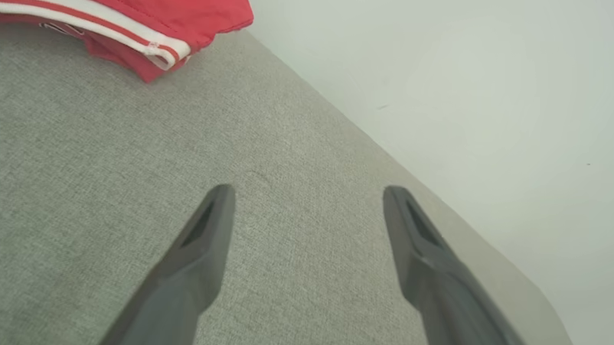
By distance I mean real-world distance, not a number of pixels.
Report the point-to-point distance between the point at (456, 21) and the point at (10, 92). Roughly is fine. 24 inches
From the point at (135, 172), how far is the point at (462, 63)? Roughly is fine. 23 inches
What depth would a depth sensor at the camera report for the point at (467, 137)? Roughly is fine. 28 inches
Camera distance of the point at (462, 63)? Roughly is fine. 25 inches
